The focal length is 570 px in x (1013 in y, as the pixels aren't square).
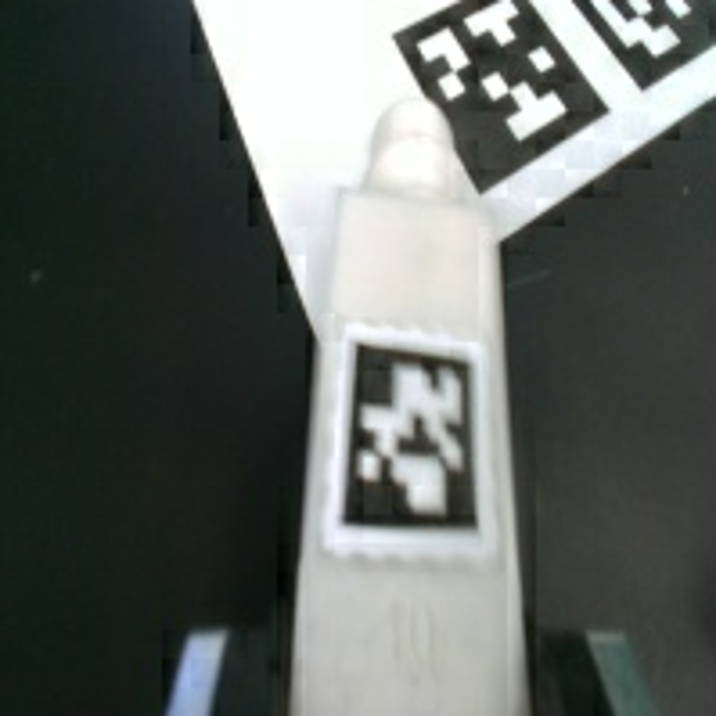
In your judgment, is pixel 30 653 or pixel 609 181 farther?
pixel 609 181

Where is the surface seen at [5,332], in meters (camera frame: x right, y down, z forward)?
(-0.080, -0.003, 0.130)

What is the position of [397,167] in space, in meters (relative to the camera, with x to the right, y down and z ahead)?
(0.008, -0.021, 0.109)

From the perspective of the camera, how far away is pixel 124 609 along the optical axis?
10.7cm

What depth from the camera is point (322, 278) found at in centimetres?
13.9

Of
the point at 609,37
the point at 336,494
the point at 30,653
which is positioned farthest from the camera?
the point at 609,37

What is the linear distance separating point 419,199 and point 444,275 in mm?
11

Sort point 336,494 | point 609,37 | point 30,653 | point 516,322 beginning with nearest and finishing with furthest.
point 336,494 < point 30,653 < point 516,322 < point 609,37

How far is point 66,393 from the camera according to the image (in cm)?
12.5

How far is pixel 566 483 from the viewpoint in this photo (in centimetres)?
11.9

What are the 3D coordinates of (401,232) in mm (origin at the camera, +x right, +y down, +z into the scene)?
(8, -12, 99)

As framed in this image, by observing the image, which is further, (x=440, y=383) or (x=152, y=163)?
(x=152, y=163)

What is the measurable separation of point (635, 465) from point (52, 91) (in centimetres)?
16.2

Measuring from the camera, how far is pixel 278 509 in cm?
11.5

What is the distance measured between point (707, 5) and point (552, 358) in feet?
0.38

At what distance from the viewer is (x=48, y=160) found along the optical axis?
0.15 metres

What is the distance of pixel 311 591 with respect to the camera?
0.217 feet

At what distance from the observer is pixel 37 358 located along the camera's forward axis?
0.420 feet

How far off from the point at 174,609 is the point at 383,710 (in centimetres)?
5.9

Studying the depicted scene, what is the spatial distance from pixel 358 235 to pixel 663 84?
0.13 metres

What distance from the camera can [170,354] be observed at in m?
0.13

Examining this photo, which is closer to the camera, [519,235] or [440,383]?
[440,383]

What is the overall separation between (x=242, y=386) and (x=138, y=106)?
0.07 metres
